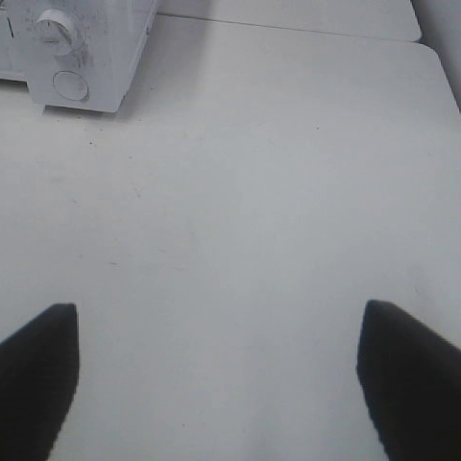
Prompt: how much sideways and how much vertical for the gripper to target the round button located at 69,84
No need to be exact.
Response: 0.14m to the left / 0.02m up

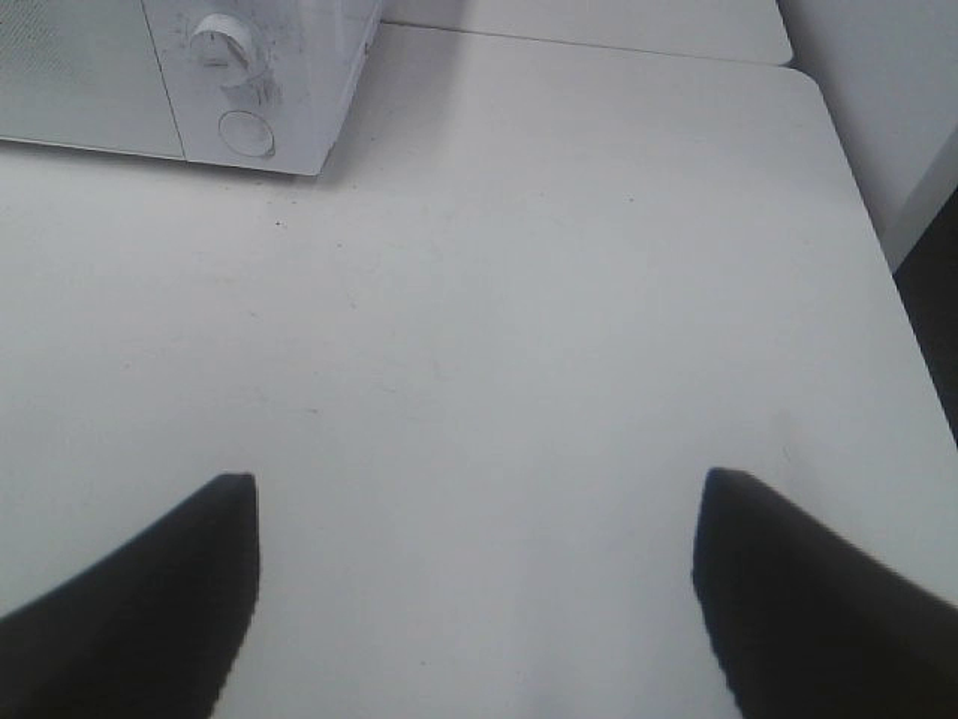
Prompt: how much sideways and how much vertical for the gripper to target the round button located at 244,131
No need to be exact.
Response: 0.14m to the left / 0.02m up

